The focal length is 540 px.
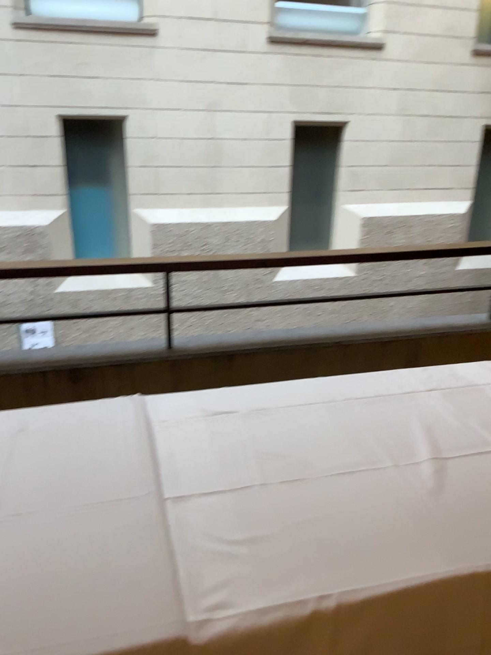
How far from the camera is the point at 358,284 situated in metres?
2.81

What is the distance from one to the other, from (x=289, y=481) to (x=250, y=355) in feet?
4.82

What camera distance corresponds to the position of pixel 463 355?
9.02 ft

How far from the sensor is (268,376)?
265cm

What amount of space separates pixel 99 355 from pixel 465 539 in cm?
180

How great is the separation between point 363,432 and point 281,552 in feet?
1.62

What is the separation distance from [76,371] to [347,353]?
133cm

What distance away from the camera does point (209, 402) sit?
5.24 ft

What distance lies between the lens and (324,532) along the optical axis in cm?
111

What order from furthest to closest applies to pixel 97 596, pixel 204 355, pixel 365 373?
pixel 204 355, pixel 365 373, pixel 97 596

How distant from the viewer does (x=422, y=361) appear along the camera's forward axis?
9.02 feet

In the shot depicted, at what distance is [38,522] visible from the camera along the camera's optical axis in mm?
1120

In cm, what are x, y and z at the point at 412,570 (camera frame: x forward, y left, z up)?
(102, -31, -47)

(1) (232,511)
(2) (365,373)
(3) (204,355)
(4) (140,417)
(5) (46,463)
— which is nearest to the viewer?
(1) (232,511)

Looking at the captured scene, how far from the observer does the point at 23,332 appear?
2408 mm

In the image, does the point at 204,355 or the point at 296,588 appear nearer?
the point at 296,588

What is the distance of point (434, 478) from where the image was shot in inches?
50.3

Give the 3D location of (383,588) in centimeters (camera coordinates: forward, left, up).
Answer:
(99, -25, -49)

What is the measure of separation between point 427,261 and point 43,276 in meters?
1.89

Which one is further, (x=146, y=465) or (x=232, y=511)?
(x=146, y=465)

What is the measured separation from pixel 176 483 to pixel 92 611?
36cm

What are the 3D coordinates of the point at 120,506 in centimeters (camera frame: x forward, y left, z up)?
(117, 27, -40)

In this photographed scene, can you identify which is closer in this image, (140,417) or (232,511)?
(232,511)
